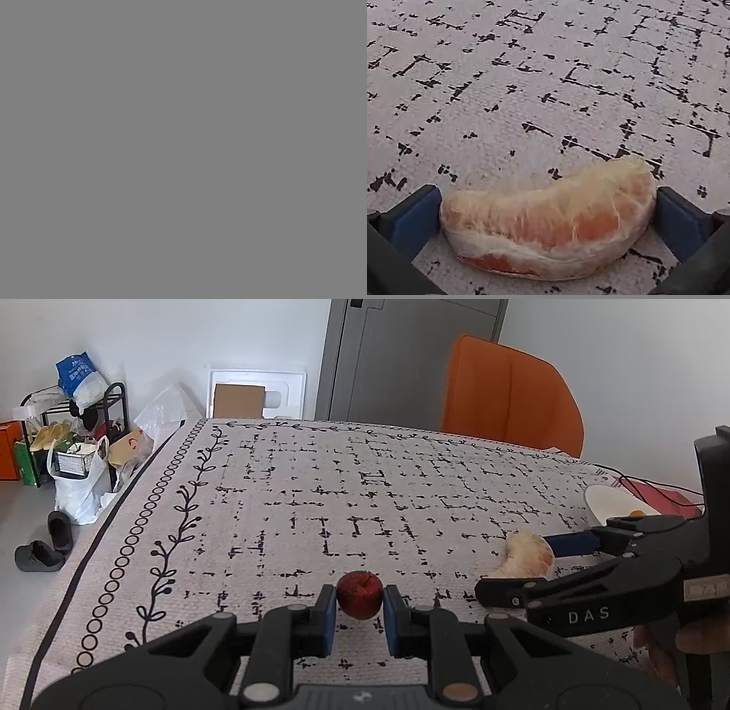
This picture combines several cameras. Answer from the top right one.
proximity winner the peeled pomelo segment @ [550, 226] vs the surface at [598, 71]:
the peeled pomelo segment @ [550, 226]
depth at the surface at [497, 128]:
7.5 inches
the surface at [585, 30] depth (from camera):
10.0 inches
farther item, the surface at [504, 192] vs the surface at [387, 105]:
the surface at [387, 105]
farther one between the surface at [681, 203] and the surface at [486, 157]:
the surface at [486, 157]
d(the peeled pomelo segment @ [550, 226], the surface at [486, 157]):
2.6 inches
